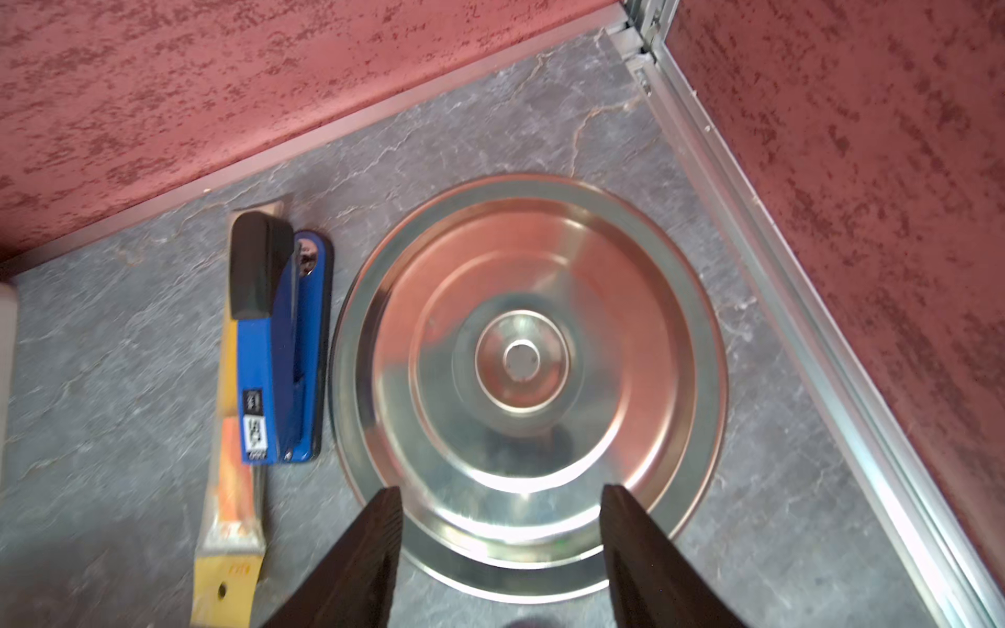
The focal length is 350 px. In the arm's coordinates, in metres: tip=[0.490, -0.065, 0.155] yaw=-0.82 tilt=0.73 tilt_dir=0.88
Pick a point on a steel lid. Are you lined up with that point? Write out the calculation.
Steel lid: at (528, 378)
Going straight down, the gripper lands at: (521, 453)
Offset right in the picture ~ 0.004 m
Offset up in the picture ~ 0.041 m
Picture right, in the arm's axes = (cos(yaw), sin(yaw)) = (cos(-0.82), sin(-0.82)) = (0.682, -0.731)
Picture up, in the arm's axes = (-sin(yaw), cos(yaw)) = (0.731, 0.682)
Move = offset right * picture right + offset up * picture up = 0.004 * (0.682, -0.731) + 0.041 * (0.731, 0.682) = (0.033, 0.025) m
New position = tip + move = (0.490, -0.065) + (0.033, 0.025) = (0.523, -0.040) m
Length of the move = sqrt(0.033**2 + 0.025**2) = 0.041 m
Lined up (within 0.02 m)? 0.041 >= 0.02, so no
